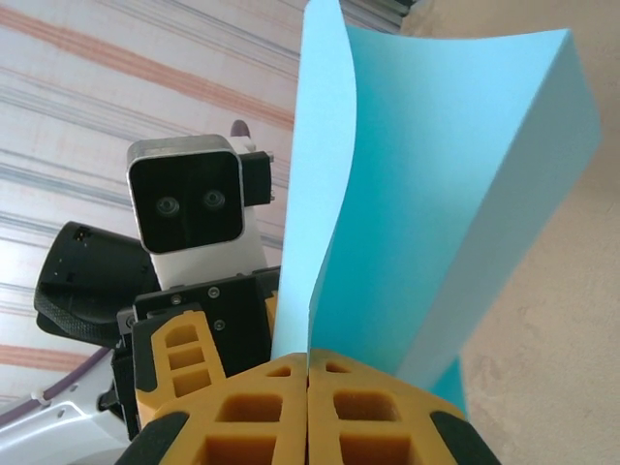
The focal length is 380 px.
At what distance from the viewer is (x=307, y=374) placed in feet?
0.255

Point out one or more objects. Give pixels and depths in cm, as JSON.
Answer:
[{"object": "paper", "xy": [435, 174], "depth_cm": 9.9}]

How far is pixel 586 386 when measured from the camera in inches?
9.92

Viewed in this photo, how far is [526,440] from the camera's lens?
0.919ft

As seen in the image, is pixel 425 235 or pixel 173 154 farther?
pixel 173 154

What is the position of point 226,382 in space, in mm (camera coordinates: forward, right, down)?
(75, -16, 30)

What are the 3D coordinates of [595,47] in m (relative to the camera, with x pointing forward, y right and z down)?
(0.309, 0.235, -0.149)

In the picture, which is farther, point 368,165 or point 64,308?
point 64,308

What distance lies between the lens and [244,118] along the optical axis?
66.5 centimetres

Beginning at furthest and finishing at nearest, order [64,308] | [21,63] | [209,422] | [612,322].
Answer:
[21,63] → [612,322] → [64,308] → [209,422]

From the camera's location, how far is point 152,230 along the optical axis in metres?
0.157

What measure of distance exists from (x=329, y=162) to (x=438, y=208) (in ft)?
0.101

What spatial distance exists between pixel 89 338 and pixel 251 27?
1.897 feet

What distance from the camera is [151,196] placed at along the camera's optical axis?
149mm

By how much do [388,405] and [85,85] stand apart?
0.684 m

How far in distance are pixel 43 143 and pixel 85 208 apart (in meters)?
0.115

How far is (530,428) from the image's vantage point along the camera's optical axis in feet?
0.915

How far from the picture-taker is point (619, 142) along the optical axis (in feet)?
0.893
